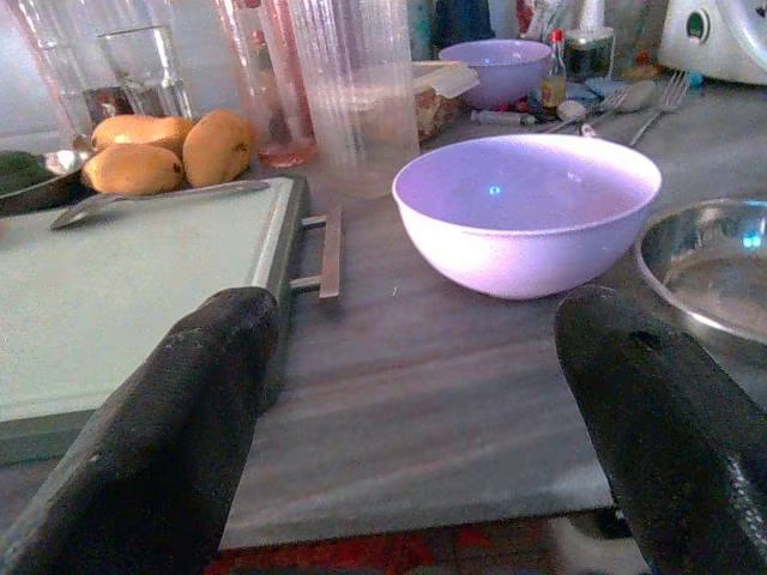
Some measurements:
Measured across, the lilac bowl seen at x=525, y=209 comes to 12 cm.
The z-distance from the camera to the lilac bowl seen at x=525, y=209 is 31 cm.
